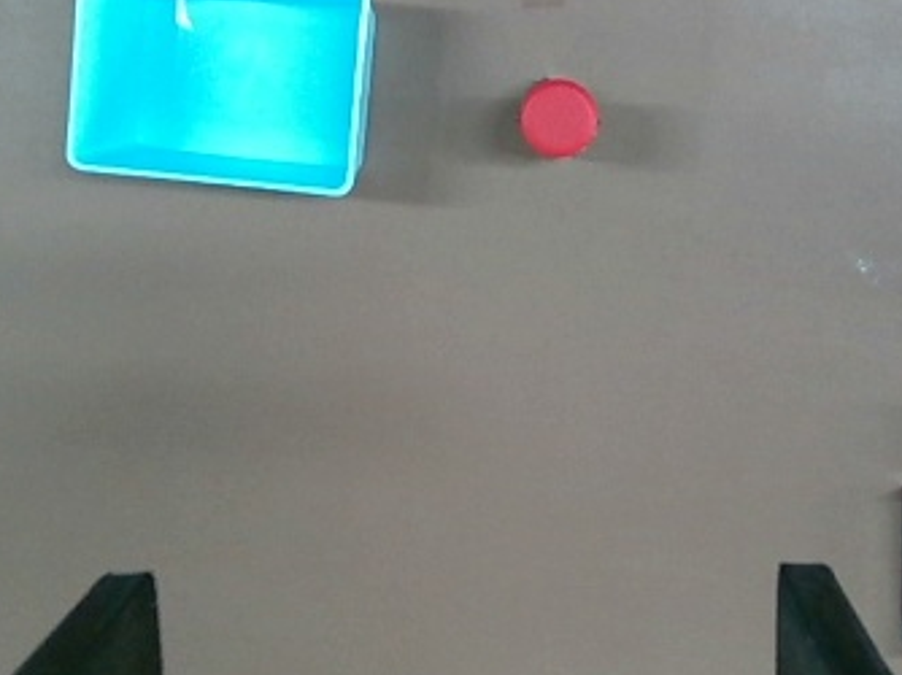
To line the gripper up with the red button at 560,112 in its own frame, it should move 0.019 m right and 0.073 m up.
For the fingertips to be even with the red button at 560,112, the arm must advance 0.362 m.
